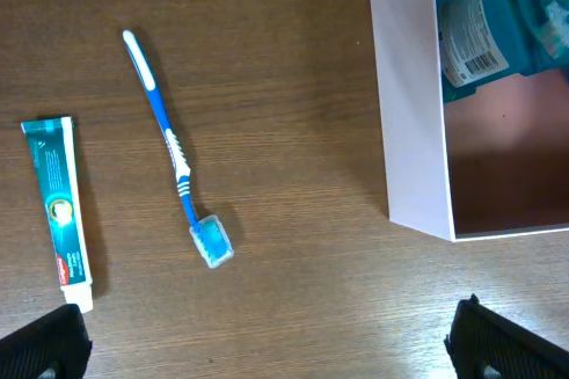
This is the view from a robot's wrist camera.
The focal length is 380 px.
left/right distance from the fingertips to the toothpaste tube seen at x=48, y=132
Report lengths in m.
Maybe 0.16 m to the left.
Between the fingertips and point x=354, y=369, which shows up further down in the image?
In the image, point x=354, y=369 appears further down.
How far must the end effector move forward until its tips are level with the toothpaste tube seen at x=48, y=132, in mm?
195 mm ahead.
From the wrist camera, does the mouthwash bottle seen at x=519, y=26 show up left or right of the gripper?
Right, as far as I can tell.
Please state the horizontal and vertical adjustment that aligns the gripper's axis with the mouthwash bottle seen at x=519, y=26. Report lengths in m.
The gripper should go 0.13 m to the right and 0.06 m up.
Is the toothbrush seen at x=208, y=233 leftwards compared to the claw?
Yes
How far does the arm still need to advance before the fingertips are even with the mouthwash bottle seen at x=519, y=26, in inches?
Something like 5 in.
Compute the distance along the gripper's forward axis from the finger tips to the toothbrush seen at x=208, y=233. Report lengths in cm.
About 17 cm along the axis.
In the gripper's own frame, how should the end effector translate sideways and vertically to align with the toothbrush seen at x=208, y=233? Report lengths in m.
To line the gripper up with the toothbrush seen at x=208, y=233 in its own frame, it should move 0.05 m to the left and 0.09 m down.
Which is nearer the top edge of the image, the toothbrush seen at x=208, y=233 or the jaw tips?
The toothbrush seen at x=208, y=233 is nearer the top of the image than the jaw tips.
